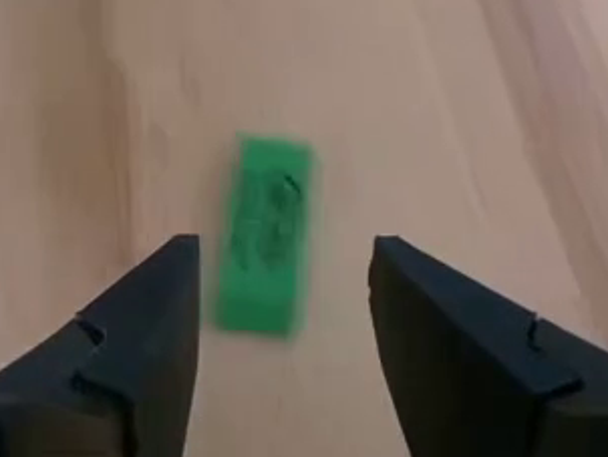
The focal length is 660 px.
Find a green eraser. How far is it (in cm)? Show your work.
Location: (266, 236)
Edges: (255, 333), (279, 137)
Size in pixels = sqrt((279 - 255)^2 + (333 - 137)^2) = 197 px
True size: about 4.8 cm
Distance = focal length * true size / size in pixels = 660 * 4.8 / 197 = 16.1 cm
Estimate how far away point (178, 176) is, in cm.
16.8
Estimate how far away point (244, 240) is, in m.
0.155
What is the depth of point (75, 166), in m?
0.167
